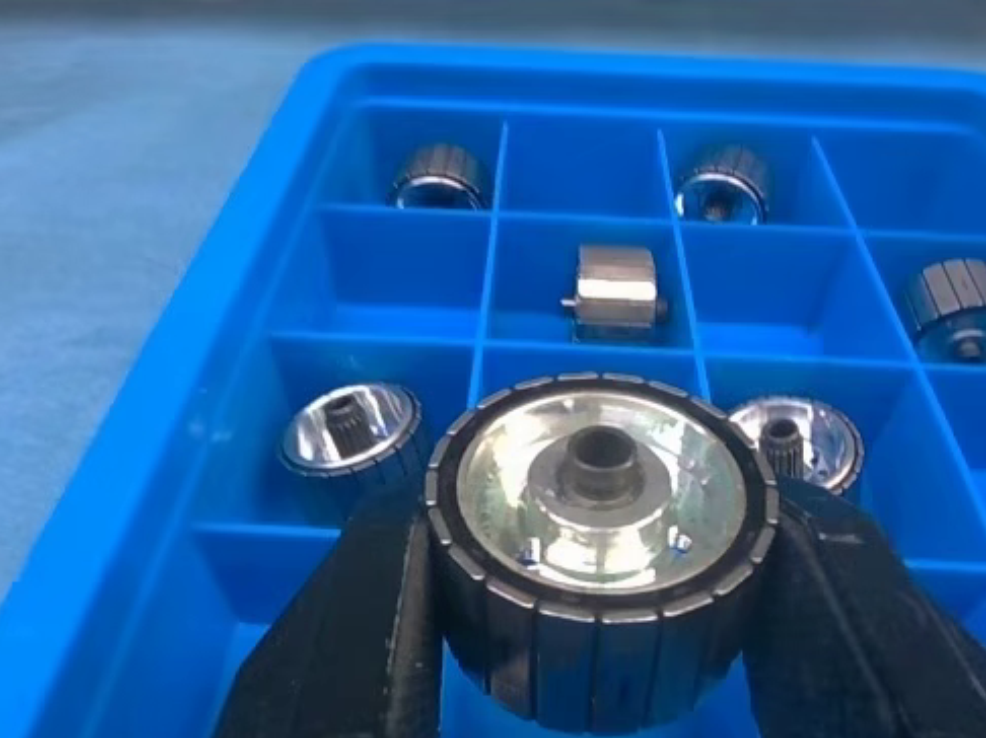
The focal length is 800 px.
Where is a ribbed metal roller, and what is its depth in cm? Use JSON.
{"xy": [605, 511], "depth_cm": 8.8}
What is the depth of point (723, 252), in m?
0.226
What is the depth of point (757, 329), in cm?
23.7
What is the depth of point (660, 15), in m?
0.442
